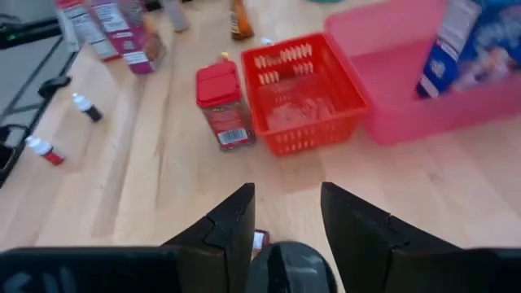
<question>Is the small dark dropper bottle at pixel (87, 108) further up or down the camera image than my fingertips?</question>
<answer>Up</answer>
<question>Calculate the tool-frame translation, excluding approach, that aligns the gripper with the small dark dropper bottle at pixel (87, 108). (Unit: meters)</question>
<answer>0.271m to the left / 0.025m down</answer>
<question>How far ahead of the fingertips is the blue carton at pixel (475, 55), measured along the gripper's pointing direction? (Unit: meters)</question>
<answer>0.157m</answer>
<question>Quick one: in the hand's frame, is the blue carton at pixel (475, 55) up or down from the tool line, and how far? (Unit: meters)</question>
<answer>0.052m up</answer>
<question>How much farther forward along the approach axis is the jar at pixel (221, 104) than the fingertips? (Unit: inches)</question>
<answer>6.5in</answer>
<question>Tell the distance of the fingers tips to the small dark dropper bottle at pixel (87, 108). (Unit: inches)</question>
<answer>15.6in</answer>
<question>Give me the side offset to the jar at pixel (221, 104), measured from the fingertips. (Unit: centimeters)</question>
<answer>5.0cm to the left</answer>
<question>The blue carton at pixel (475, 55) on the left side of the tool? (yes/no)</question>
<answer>No</answer>
